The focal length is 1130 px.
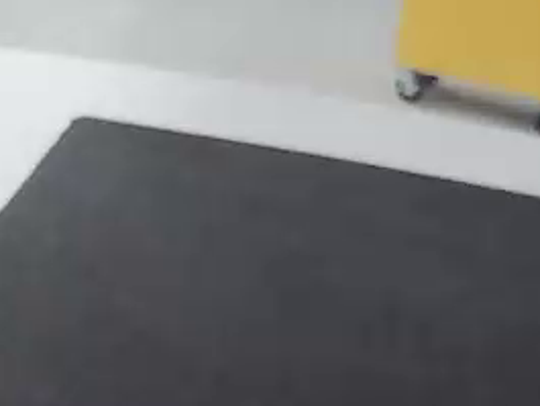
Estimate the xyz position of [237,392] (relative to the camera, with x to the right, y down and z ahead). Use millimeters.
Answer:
(-15, 89, 526)

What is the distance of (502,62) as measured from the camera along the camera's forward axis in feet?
13.391

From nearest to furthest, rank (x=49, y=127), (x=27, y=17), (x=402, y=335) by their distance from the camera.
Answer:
(x=402, y=335) < (x=49, y=127) < (x=27, y=17)

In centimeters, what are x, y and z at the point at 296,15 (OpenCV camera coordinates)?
(13.0, -87.8, 518.4)

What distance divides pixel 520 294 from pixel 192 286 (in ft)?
0.695

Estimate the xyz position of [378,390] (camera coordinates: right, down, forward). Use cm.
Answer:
(5.4, 9.2, 55.0)

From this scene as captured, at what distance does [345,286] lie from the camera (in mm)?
657

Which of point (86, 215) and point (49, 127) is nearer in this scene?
point (86, 215)

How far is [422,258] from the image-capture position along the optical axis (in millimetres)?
720

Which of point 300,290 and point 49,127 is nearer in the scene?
point 300,290

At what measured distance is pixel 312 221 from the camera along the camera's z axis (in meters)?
0.751

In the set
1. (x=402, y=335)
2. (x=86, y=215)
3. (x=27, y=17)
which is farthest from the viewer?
(x=27, y=17)

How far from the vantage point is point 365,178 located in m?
0.848

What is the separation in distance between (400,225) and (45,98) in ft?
1.116

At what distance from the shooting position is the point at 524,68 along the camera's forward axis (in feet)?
13.331

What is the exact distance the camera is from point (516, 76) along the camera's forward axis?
4083 mm

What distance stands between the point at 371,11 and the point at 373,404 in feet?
16.896

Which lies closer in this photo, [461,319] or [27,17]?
[461,319]

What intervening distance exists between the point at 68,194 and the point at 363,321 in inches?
8.84

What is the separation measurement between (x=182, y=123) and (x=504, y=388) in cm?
43.7

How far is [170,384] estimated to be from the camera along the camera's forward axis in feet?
1.718

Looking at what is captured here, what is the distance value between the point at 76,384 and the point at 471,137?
1.983ft

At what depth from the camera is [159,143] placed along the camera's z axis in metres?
0.851
